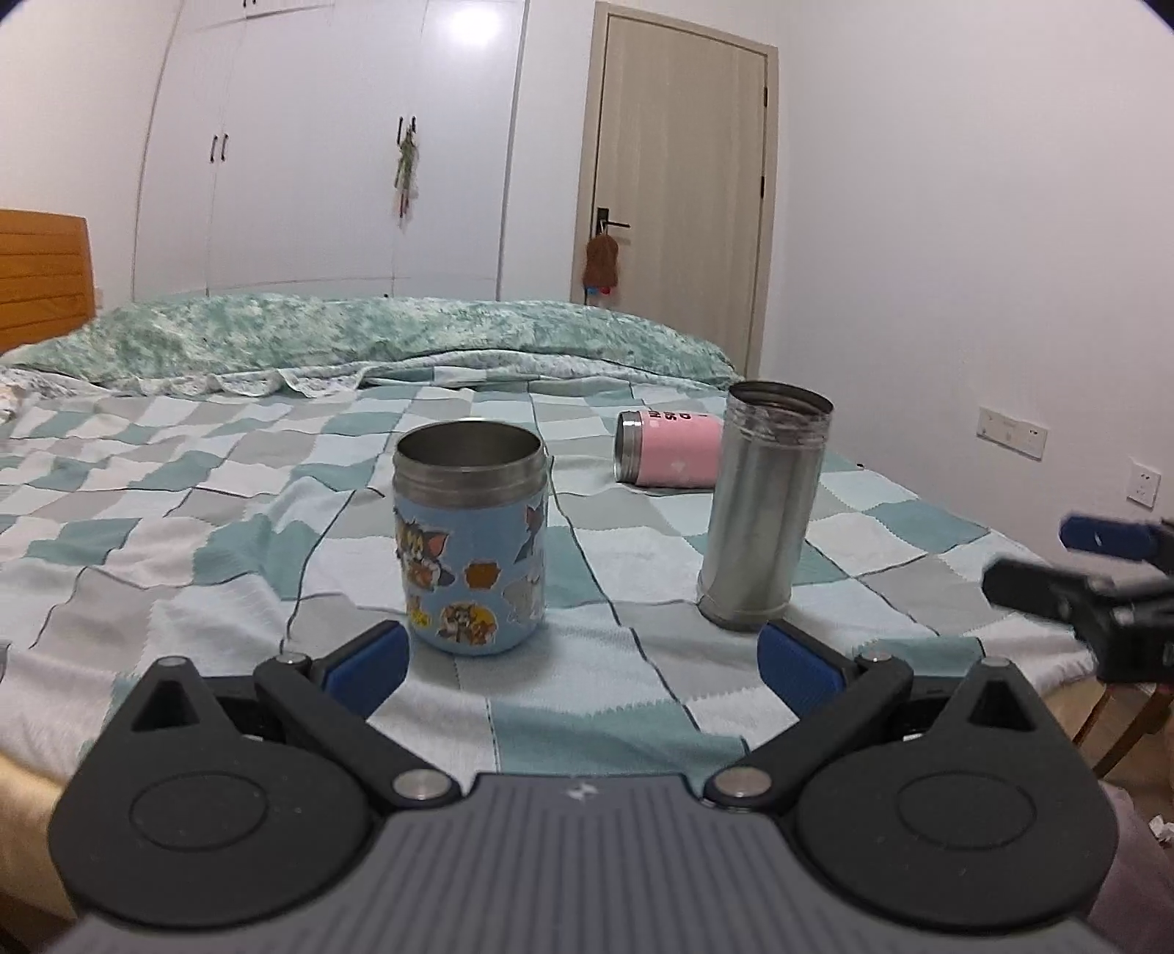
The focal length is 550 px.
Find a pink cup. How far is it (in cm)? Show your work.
Location: (664, 448)
Edge pixels: (665, 488), (670, 412)
Span in pixels = sqrt((670 - 665)^2 + (488 - 412)^2) = 76 px
True span ≈ 8.1 cm
Depth = focal length * true span / span in pixels = 550 * 8.1 / 76 = 58.6 cm
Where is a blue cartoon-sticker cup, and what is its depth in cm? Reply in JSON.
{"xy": [471, 536], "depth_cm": 25.4}
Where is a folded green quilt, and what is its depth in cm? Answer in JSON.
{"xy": [367, 346], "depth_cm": 100.5}
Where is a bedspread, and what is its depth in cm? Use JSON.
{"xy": [183, 529], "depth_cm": 35.6}
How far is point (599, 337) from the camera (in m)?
1.110
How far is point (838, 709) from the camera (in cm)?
7.6
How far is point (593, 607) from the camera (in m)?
0.341
